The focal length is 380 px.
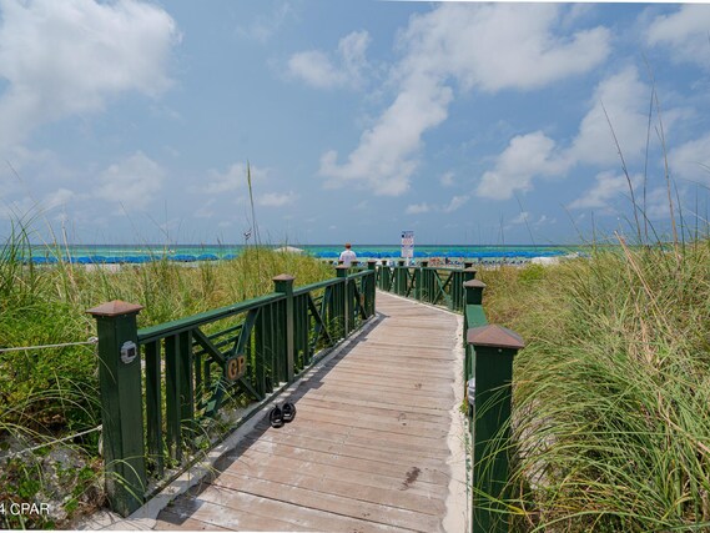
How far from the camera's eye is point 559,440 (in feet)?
5.63

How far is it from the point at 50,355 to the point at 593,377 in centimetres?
309

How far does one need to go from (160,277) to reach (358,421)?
3.17 meters

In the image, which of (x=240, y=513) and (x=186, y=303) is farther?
(x=186, y=303)

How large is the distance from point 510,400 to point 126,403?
1999mm

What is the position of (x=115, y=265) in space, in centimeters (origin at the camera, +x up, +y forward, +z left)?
(1, 504, 318)

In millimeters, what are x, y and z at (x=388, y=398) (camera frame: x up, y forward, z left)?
(-1325, 3767, -337)

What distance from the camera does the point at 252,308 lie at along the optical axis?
11.0ft

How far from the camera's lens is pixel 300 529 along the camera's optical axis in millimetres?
2013

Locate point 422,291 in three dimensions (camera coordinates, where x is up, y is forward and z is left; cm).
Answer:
(-73, 1083, -194)

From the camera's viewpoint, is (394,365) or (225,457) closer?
(225,457)

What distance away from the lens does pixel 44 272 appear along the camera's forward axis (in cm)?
346

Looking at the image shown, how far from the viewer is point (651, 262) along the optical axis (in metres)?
2.96

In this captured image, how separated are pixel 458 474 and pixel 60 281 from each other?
3762 millimetres

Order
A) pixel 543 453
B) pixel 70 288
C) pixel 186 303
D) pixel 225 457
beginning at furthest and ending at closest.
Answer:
pixel 186 303, pixel 70 288, pixel 225 457, pixel 543 453

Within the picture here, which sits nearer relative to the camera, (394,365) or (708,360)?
(708,360)

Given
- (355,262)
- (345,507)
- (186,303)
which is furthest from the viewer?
(355,262)

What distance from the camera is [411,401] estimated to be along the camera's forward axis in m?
3.71

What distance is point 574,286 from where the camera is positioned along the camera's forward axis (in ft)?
12.1

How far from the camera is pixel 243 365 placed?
3.27 metres

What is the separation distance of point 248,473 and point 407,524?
1101mm

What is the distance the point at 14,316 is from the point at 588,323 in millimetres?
3954

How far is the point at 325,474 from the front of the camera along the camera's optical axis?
251 centimetres
